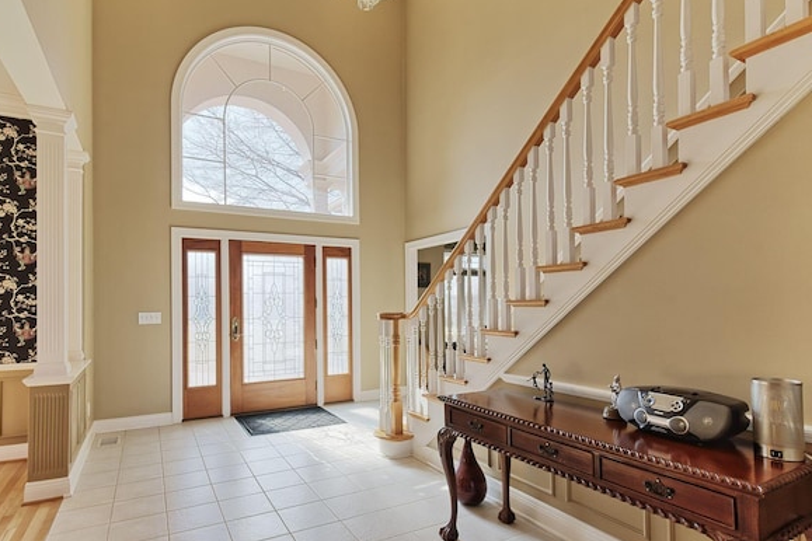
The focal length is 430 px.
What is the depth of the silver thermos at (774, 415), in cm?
137.3
